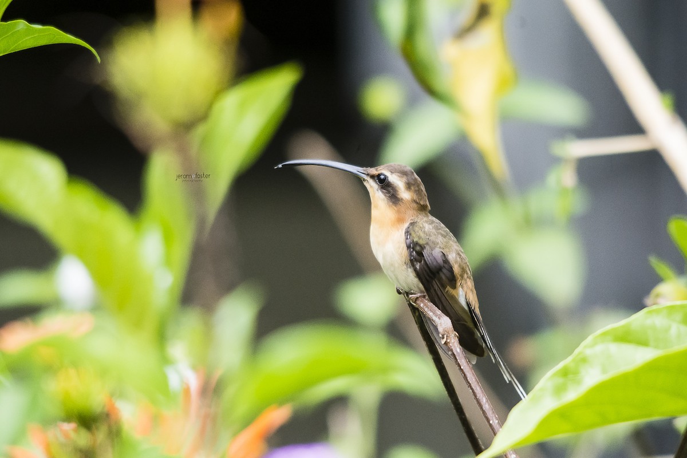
Prompt: The thin twig seen at (446, 380) — depth in cm? Answer in JSON.
Response: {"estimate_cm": 24.6}

